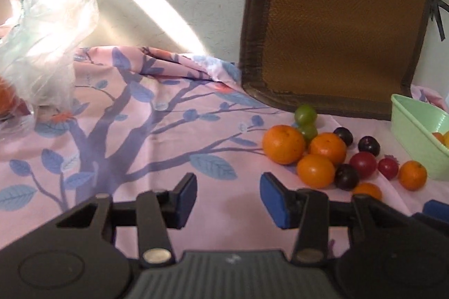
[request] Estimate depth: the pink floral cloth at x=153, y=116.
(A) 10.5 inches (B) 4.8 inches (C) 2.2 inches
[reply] (A) 10.5 inches
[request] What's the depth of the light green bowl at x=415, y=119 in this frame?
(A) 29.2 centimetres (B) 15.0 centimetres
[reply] (A) 29.2 centimetres
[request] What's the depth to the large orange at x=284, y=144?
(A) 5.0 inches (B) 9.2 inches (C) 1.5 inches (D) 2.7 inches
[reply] (B) 9.2 inches
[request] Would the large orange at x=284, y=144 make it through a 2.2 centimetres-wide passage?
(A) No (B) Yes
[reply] (A) No
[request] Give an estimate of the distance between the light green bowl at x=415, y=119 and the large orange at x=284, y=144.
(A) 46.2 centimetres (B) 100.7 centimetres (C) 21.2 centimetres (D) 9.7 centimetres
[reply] (C) 21.2 centimetres
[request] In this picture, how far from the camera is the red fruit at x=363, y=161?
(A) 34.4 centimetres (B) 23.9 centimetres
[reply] (B) 23.9 centimetres
